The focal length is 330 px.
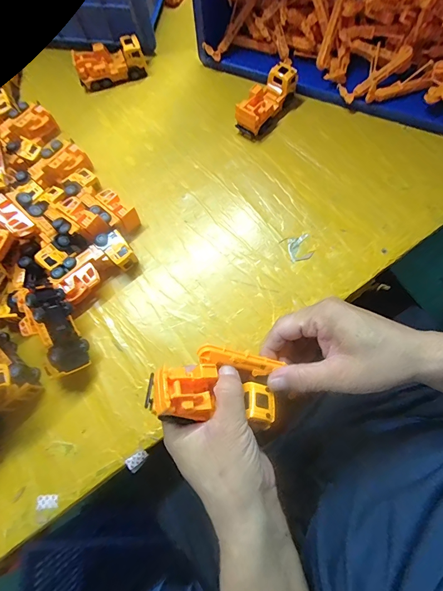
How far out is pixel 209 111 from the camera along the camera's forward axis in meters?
0.50

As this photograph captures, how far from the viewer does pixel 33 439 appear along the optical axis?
0.36 metres

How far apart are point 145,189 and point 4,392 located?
0.30 meters

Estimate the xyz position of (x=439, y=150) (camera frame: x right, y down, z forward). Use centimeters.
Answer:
(30.2, -20.0, 45.0)

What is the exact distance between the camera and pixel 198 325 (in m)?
0.39

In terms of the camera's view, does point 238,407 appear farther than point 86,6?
No

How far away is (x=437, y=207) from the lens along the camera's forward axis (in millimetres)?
422

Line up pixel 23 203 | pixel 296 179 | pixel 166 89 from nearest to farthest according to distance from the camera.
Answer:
1. pixel 23 203
2. pixel 296 179
3. pixel 166 89

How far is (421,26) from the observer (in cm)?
42.4

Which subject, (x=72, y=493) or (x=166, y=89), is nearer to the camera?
(x=72, y=493)

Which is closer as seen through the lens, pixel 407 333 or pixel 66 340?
pixel 407 333

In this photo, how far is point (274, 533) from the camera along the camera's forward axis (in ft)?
0.80

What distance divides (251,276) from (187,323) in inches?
3.85

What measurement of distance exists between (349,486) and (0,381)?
353 mm

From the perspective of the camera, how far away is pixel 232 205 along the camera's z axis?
0.44m

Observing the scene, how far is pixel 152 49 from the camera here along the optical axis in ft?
1.73

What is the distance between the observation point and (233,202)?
438mm

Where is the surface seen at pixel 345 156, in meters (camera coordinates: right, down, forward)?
(0.172, -0.194, 0.453)

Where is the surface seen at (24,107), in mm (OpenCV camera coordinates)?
(-282, -268, 466)

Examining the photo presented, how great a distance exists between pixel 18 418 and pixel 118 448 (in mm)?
126

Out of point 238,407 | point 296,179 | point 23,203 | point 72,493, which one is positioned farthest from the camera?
point 296,179

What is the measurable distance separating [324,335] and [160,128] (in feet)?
1.31

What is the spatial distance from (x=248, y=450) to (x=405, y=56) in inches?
20.70
